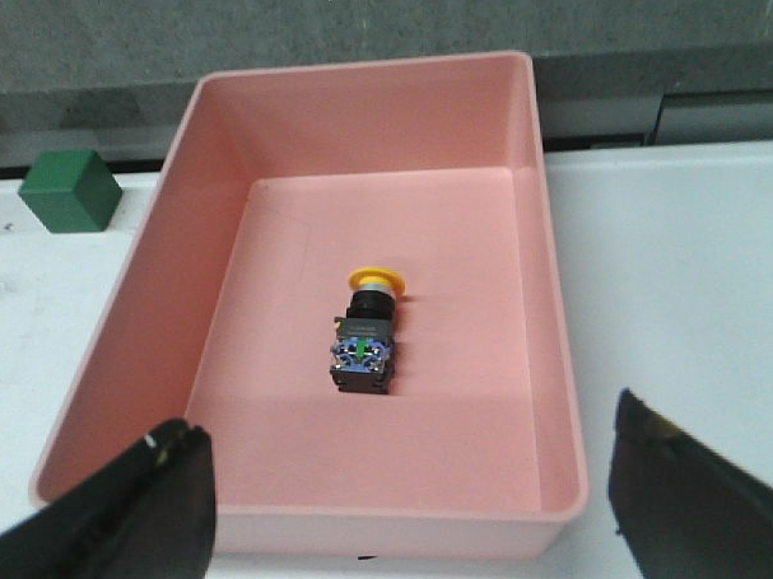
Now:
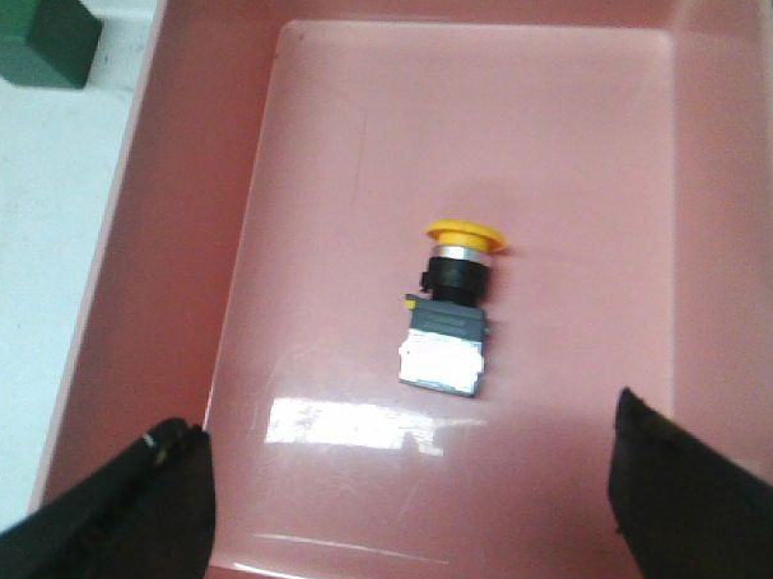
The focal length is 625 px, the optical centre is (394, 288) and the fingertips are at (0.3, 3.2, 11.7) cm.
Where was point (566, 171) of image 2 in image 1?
[447, 248]
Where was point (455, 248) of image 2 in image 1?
[370, 285]
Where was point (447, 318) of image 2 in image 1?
[364, 326]
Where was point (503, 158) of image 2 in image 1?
[405, 244]
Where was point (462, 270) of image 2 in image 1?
[375, 297]
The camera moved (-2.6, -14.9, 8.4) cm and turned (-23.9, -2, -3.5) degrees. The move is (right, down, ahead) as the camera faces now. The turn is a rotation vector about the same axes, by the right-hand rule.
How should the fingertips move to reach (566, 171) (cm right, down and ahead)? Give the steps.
Same point in image 1: (447, 248)
Lens distortion: small
Without the rotation = (447, 248) rotated by (23.9, 2, 3.5) degrees = (489, -34)
Shift in y = -34 - 171 = -205 px
Pixels from centre = -34 - 288 = -322 px
Depth = (focal length * move down - pixels from centre * move ahead) / shift = (625 * (-14.9) - (-322) * 8.4) / (-205) = (-9312.5 - (-2704.8)) / (-205) = -6607.7 / (-205) = 32.2 cm
Right of the camera = (x - centre x) * depth / focal length = (566 - 394) * 32.2 / 625 = 8.9 cm
Down from the camera = (y - centre y) * depth / focal length = (171 - 288) * 32.2 / 625 = -6.0 cm
Offset = (right, down, depth) - fingertips = (8.9, -6.0, 32.2) - (0.3, 3.2, 11.7) = (8.6, -9.2, 20.5) cm
Would the fingertips close on that exact spot? no
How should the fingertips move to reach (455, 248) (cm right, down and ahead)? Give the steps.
Same point in image 1: (370, 285)
Lens distortion: small
Without the rotation = (370, 285) rotated by (23.9, 2, 3.5) degrees = (400, 7)
Shift in y = 7 - 248 = -241 px
Pixels from centre = 7 - 288 = -281 px
Depth = (focal length * move down - pixels from centre * move ahead) / shift = (625 * (-14.9) - (-281) * 8.4) / (-241) = (-9312.5 - (-2360.4)) / (-241) = -6952.1 / (-241) = 28.8 cm
Right of the camera = (x - centre x) * depth / focal length = (455 - 394) * 28.8 / 625 = 2.8 cm
Down from the camera = (y - centre y) * depth / focal length = (248 - 288) * 28.8 / 625 = -1.8 cm
Offset = (right, down, depth) - fingertips = (2.8, -1.8, 28.8) - (0.3, 3.2, 11.7) = (2.5, -5.0, 17.1) cm
Would the fingertips close on that exact spot? no
